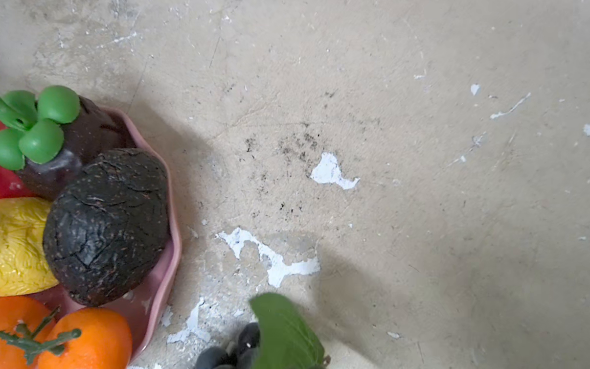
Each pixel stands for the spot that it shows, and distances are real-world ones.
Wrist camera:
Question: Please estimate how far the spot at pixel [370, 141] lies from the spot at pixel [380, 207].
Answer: 0.043 m.

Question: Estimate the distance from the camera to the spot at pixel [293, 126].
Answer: 0.232 m.

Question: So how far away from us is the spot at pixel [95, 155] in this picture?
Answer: 0.190 m.

